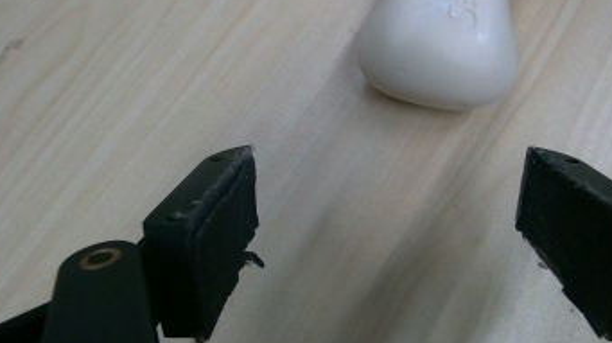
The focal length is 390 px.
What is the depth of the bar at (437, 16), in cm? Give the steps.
Physical size ≈ 4.4 cm
Opposite edges: (371, 10), (510, 23)
Size in the image = √((510 − 371)² + (23 − 10)²) = 140 px
Depth = focal length × physical size / size in the image = 390 × 4.4 / 140 = 12.3 cm
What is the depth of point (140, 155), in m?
0.144
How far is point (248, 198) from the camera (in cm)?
9.2
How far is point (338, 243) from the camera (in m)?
0.133
